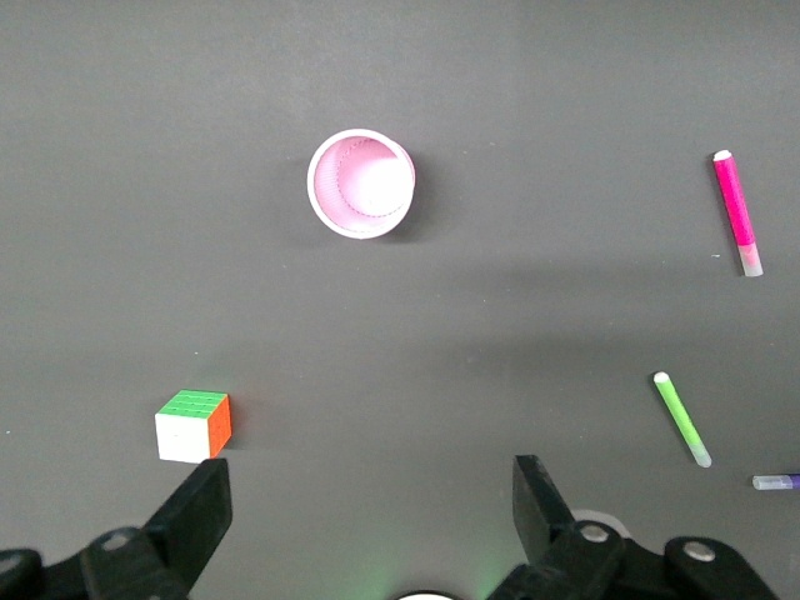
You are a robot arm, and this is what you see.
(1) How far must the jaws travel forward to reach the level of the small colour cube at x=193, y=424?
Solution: About 36.9 cm.
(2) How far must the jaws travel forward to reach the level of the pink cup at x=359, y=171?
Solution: About 34.5 cm.
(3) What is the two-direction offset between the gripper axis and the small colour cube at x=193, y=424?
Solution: Go 22.7 cm left and 10.4 cm down.
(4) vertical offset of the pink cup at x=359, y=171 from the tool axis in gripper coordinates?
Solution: It's 16.9 cm up in the gripper's frame.
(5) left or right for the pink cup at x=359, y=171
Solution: My answer: left.
